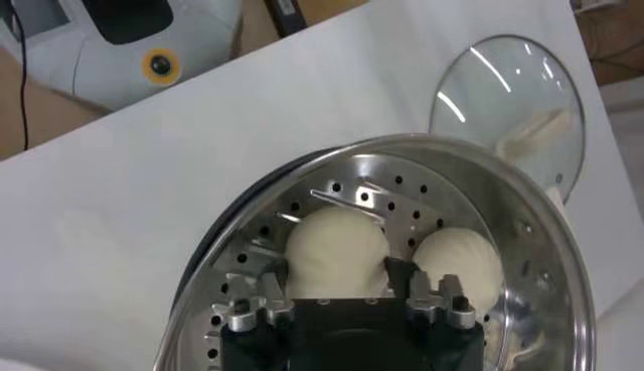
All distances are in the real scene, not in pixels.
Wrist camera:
> What's the straight distance from the spot at pixel 215,79 over to the spot at pixel 89,254? No need to be exact. Answer in a sentence.
The vector from the spot at pixel 215,79 to the spot at pixel 89,254 has a length of 223 mm.
> What's the straight distance from the spot at pixel 86,265 over to the spot at pixel 76,301? No need to be exact. Answer in a sentence.
The vector from the spot at pixel 86,265 to the spot at pixel 76,301 has a length of 36 mm.
> What's the straight distance from the spot at pixel 340,32 over to the spot at pixel 538,259? No need to be exact. Answer in a sentence.
The vector from the spot at pixel 340,32 to the spot at pixel 538,259 has a length of 326 mm.
> Where along the depth axis is the spot at pixel 215,79, counting from the camera? No need to be exact. Answer in a sentence.
Looking through the camera, the spot at pixel 215,79 is about 365 mm away.
